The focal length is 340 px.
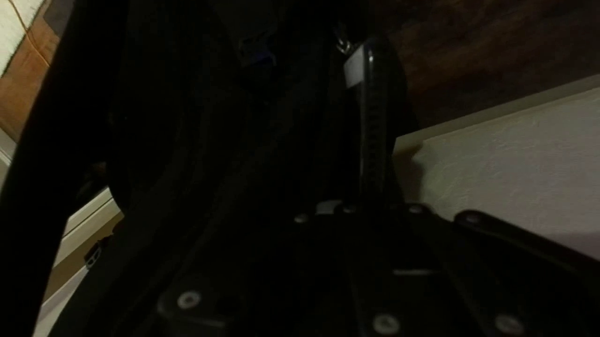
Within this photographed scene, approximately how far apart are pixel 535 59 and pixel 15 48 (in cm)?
226.1

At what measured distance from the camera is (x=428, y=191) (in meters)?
0.312

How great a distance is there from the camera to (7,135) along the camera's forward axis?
2341 mm

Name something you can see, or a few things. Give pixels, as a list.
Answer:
- phone (373, 121)

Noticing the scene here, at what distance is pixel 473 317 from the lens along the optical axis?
0.239 feet

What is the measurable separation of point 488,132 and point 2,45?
7.607 feet

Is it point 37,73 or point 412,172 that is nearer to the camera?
point 412,172

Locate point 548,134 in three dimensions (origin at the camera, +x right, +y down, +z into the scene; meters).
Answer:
(0.199, -0.029, 0.279)

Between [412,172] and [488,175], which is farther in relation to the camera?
[412,172]

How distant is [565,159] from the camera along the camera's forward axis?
25.2 centimetres

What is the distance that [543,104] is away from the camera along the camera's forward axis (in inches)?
11.85

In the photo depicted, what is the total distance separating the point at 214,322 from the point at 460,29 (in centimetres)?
30.0

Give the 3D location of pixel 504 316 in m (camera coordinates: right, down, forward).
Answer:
(0.041, 0.030, 0.071)

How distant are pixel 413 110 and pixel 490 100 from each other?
70 millimetres

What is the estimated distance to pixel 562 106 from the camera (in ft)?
0.956

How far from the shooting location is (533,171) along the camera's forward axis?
25.9 centimetres

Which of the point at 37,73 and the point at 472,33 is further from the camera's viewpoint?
the point at 37,73

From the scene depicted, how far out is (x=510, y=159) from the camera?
28.1 cm
